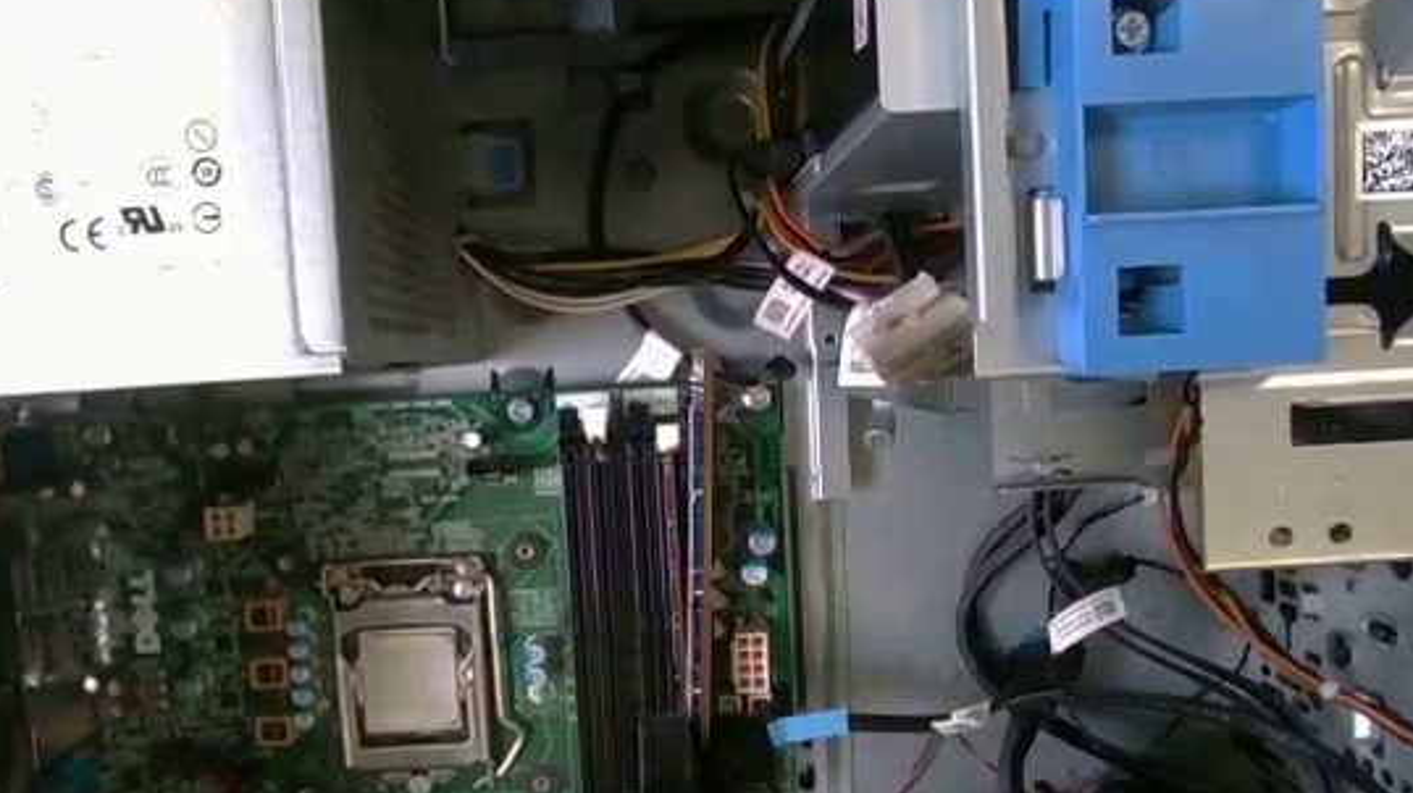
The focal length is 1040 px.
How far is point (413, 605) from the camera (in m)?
0.32
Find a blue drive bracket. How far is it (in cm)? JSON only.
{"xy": [1172, 35], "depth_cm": 16.0}
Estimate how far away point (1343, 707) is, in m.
0.29
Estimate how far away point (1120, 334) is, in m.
0.16
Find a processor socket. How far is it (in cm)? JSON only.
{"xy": [418, 626], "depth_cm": 32.0}
